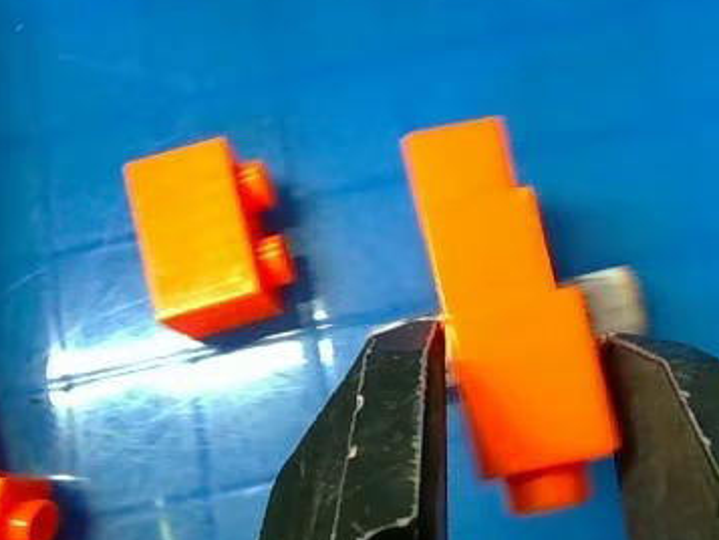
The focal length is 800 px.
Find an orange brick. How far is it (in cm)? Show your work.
Position in the image: (506, 329)
Edges: (445, 329), (584, 298)
Size in the image = √((584 - 445)² + (329 - 298)²) = 142 px
Actual size ≈ 1.9 cm
Depth = focal length × actual size / size in the image = 800 × 1.9 / 142 = 10.7 cm
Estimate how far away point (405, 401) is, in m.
0.08
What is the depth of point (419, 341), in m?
0.10
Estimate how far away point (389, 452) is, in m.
0.07
